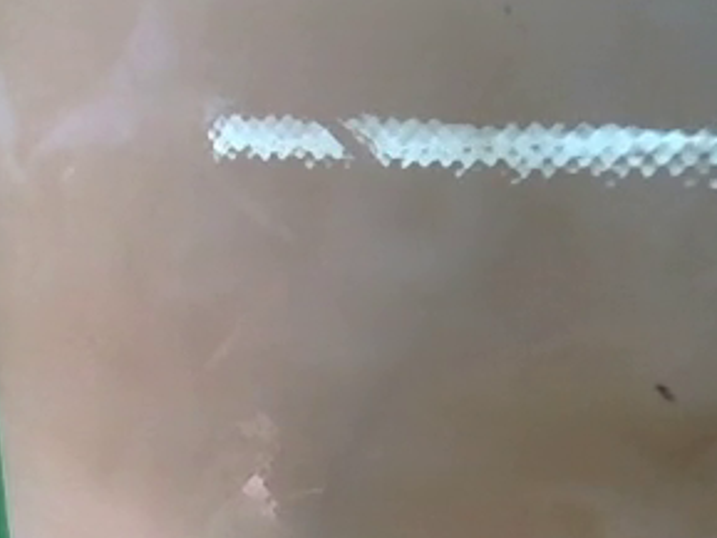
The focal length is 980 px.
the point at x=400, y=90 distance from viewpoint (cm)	8.2
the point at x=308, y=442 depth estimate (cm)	9.3
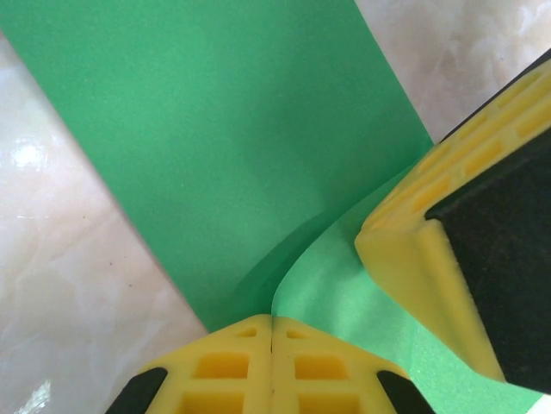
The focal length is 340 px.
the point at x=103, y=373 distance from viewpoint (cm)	8.2
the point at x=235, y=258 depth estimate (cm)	9.3
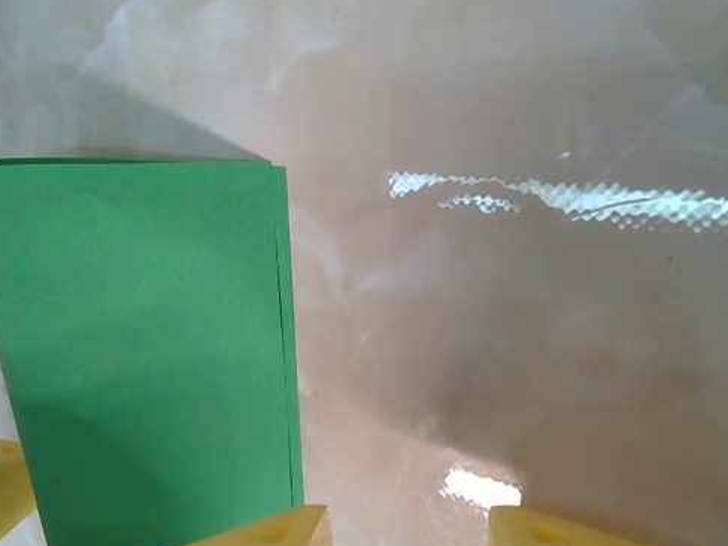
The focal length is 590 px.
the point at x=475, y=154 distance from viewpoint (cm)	8.7
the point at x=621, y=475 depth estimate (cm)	8.2
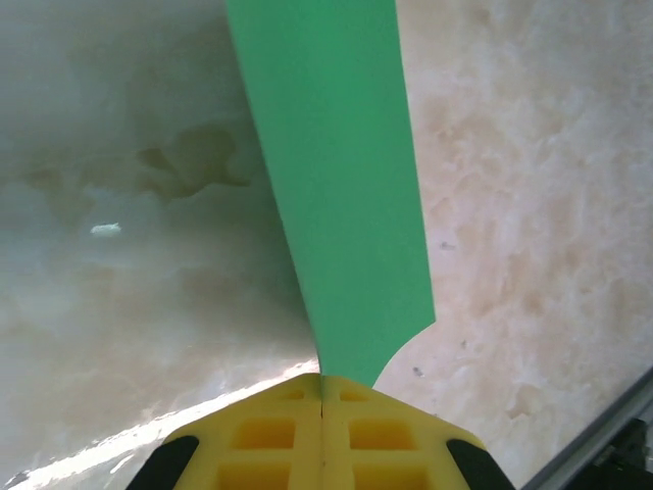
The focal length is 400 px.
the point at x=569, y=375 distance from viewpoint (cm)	36.5
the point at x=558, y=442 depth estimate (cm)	36.1
